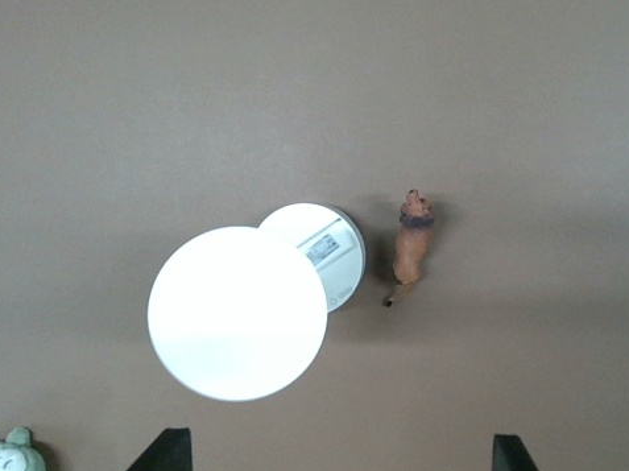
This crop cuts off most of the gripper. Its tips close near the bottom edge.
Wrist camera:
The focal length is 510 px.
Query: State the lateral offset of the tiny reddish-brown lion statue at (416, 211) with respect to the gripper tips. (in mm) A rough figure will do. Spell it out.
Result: forty-seven millimetres to the right
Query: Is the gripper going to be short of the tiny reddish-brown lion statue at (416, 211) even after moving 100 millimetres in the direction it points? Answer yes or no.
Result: yes
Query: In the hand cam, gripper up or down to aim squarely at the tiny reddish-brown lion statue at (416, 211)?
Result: up
